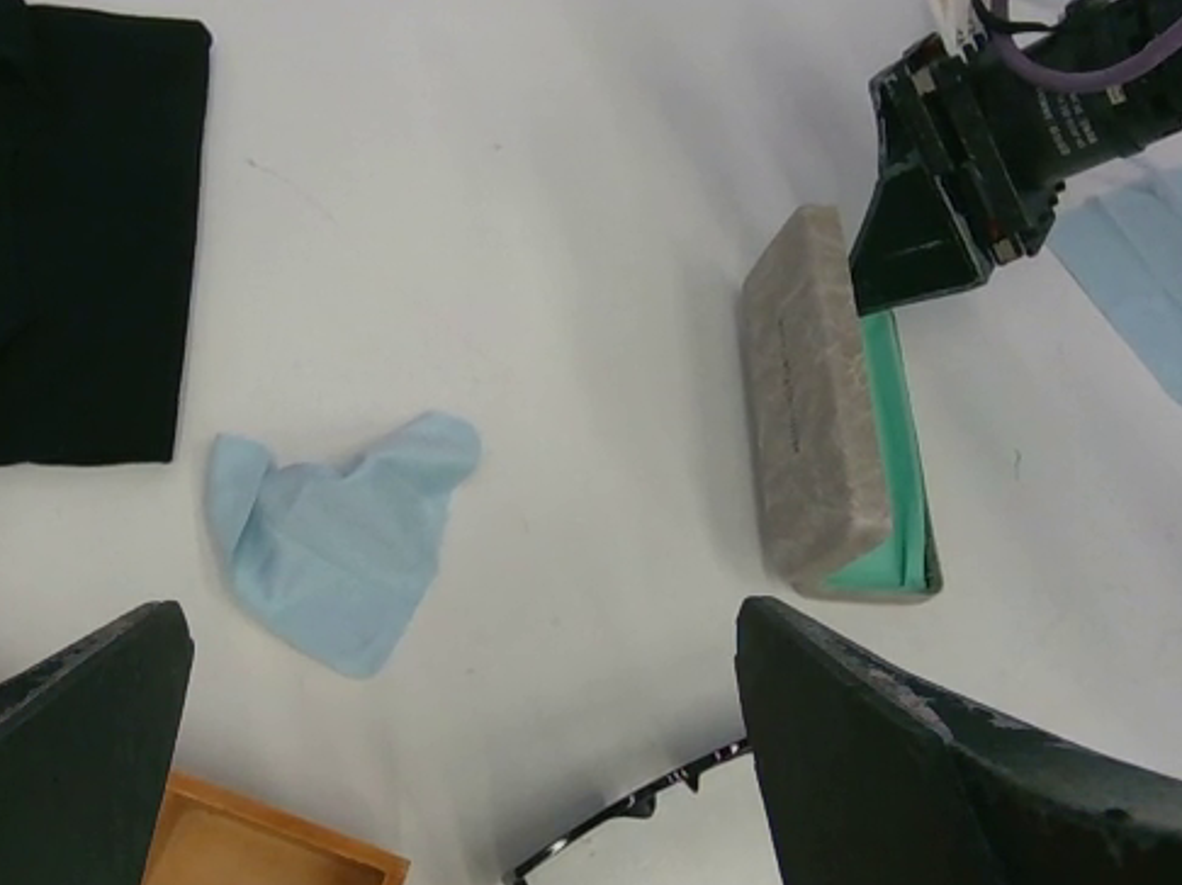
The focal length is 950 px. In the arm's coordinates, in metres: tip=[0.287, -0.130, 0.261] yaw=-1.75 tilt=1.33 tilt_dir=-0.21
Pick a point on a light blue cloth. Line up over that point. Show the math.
Light blue cloth: at (329, 553)
Where the gripper would land: (380, 819)
Offset right in the picture ≈ -0.025 m
Offset up in the picture ≈ 0.105 m
Picture right, in the arm's axes = (cos(yaw), sin(yaw)) = (cos(-1.75), sin(-1.75)) = (-0.178, -0.984)
Picture up, in the arm's axes = (-sin(yaw), cos(yaw)) = (0.984, -0.178)
Move = offset right × picture right + offset up × picture up = -0.025 × (-0.178, -0.984) + 0.105 × (0.984, -0.178) = (0.108, 0.006) m
New position = tip + move = (0.287, -0.130) + (0.108, 0.006) = (0.395, -0.124) m
Length of the move = √(0.108² + 0.006²) = 0.108 m
Lined up already (within 0.02 m)? 0.108 ≥ 0.02, so no
